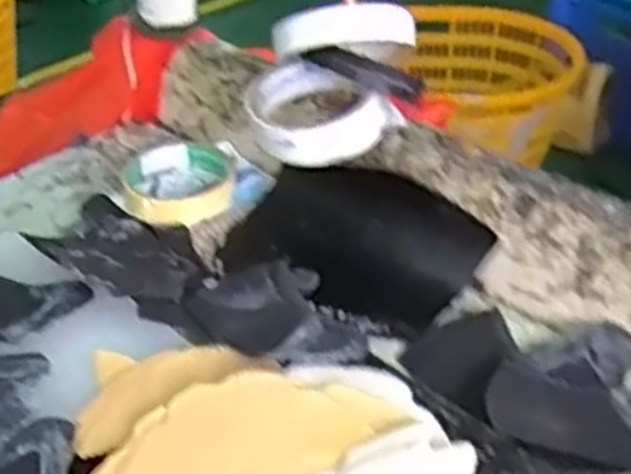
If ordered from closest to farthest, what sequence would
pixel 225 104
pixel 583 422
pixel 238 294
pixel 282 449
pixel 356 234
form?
pixel 282 449
pixel 583 422
pixel 238 294
pixel 356 234
pixel 225 104

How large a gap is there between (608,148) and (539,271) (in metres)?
1.79

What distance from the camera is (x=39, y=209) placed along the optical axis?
715mm

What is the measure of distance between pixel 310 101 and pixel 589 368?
0.26m

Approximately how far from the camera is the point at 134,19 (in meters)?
0.76

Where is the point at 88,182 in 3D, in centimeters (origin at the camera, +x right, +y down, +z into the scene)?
(-18.4, -4.4, 73.8)

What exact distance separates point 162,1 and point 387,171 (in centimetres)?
23.8

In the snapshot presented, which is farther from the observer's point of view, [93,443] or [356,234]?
[356,234]

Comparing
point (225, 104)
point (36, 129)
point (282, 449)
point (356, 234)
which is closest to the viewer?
point (282, 449)

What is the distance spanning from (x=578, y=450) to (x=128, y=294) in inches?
10.83

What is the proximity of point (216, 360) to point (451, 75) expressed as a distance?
73.37 inches

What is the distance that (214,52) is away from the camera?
0.73 meters

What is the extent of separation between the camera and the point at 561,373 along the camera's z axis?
0.55 meters

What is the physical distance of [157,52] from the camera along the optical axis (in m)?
0.77

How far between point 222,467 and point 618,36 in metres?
2.09

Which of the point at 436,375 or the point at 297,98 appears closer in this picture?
the point at 436,375

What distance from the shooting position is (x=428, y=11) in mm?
2191

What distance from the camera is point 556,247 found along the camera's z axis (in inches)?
22.71

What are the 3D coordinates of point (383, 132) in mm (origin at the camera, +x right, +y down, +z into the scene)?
(44, -69, 628)

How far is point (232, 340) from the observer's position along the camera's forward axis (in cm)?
55.3

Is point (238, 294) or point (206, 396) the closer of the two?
point (206, 396)

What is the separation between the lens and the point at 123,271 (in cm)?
58.7

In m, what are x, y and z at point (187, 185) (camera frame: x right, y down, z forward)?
(-0.103, -0.042, 0.741)
